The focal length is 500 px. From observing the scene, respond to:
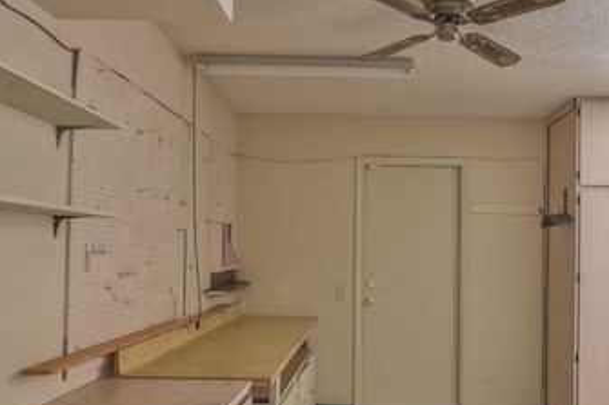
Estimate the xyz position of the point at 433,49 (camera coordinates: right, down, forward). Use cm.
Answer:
(77, -88, 292)

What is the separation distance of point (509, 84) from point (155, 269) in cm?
260

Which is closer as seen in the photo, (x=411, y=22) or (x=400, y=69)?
(x=411, y=22)

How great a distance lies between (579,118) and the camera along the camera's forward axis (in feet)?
11.6

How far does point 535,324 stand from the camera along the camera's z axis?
4.03 meters

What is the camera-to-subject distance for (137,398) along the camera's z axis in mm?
1940

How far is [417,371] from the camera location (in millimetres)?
4181

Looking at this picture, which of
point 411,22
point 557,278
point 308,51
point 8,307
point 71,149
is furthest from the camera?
point 557,278

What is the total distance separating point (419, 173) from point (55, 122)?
10.0ft

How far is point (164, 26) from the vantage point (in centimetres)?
290

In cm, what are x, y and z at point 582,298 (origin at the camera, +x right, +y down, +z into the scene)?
(206, 71, 342)

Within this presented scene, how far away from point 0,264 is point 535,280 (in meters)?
3.80

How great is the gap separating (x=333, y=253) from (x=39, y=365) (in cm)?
279

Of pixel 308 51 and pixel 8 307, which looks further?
pixel 308 51

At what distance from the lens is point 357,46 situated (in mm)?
2973

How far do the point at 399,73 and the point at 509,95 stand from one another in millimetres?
1063

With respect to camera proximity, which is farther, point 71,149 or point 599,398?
point 599,398

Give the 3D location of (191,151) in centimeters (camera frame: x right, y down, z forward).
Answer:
(-69, -31, 339)

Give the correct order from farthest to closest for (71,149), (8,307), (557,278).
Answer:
(557,278) > (71,149) > (8,307)

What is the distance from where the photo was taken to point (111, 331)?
236cm

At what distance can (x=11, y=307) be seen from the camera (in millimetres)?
1748

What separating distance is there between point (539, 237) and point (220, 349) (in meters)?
2.85

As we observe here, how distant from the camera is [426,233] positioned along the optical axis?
4300 mm
